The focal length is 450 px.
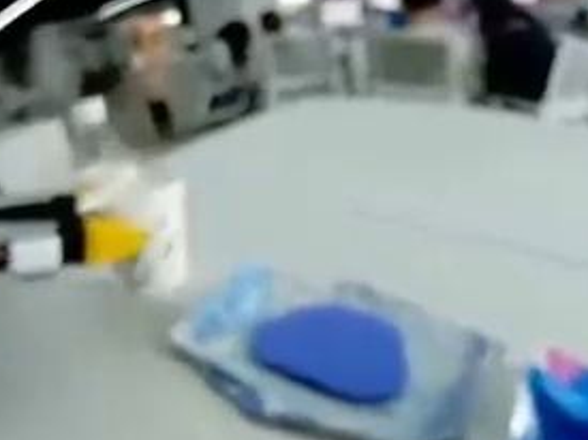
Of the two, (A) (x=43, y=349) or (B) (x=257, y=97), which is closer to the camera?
(A) (x=43, y=349)

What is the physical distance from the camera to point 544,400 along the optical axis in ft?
0.645

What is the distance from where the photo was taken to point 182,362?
302 millimetres

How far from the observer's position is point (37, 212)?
27.3 centimetres

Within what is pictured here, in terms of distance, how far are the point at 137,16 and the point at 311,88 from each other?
2901mm

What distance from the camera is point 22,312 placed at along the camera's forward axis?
38.8 cm

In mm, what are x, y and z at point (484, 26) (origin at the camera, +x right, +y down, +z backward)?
(937, -992, -1976)

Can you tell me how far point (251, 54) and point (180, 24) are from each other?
7.501 feet

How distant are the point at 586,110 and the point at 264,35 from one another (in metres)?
1.938

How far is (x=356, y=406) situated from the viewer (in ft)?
0.792

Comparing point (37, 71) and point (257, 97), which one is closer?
point (257, 97)

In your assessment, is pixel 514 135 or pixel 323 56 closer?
pixel 514 135

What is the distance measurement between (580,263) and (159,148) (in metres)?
3.997

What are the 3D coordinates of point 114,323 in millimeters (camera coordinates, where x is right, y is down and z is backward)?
(-151, 84, -355)

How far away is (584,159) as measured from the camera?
61.7 centimetres

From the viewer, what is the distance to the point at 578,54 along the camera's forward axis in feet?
5.571

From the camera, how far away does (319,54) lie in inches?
111.18

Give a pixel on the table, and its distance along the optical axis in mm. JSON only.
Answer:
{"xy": [582, 221], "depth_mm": 431}
